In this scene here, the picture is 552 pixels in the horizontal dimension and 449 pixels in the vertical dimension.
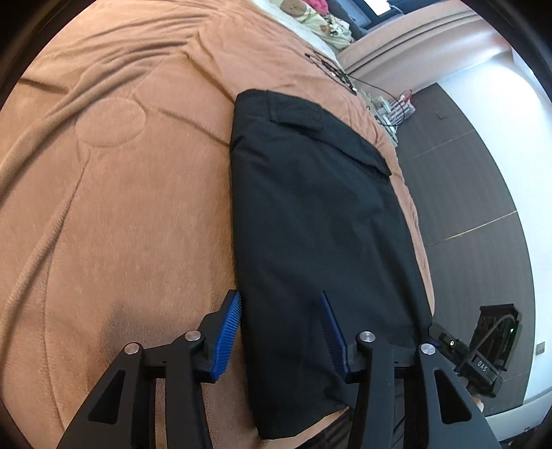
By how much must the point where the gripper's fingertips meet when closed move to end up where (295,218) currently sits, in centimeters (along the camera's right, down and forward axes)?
(1.4, -4.8, 1.4)

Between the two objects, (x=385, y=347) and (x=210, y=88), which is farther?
(x=210, y=88)

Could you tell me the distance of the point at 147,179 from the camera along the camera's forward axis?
104 mm

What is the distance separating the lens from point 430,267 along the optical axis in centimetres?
113.1

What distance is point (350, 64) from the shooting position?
1047mm

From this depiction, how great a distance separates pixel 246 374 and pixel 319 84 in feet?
1.661

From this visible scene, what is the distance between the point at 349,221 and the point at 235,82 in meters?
0.195

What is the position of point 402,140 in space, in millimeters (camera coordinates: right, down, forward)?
(1020, -776, 1352)

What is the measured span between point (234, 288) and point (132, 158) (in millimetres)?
102

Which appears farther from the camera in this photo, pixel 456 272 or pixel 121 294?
pixel 456 272

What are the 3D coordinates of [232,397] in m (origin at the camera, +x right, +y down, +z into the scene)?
(-0.025, 0.091, 0.093)

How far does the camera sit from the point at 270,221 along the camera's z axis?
13.3 cm

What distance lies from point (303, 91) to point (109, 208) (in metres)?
0.362

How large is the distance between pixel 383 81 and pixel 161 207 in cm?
178.2

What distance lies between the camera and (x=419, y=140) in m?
1.239

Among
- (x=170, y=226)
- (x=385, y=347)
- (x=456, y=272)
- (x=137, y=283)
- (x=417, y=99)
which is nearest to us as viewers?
(x=385, y=347)

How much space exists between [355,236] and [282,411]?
0.492ft

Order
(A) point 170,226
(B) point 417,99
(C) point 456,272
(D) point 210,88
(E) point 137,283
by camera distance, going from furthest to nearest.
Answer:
(B) point 417,99 > (C) point 456,272 > (D) point 210,88 > (A) point 170,226 > (E) point 137,283

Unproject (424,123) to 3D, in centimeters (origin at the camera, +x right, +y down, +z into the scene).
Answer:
(118.9, -91.3, 119.7)

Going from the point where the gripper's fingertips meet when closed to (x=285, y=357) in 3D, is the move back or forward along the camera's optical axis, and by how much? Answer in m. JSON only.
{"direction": "back", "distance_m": 0.027}

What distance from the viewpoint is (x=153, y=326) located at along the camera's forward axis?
3.35 inches

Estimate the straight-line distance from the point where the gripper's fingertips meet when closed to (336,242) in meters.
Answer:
0.065

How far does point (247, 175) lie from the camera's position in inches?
5.48

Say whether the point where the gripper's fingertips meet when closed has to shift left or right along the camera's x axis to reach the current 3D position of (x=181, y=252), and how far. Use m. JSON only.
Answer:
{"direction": "left", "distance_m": 0.052}

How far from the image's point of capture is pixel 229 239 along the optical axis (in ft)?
0.439

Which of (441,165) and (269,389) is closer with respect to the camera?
(269,389)

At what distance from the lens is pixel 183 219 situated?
0.115 m
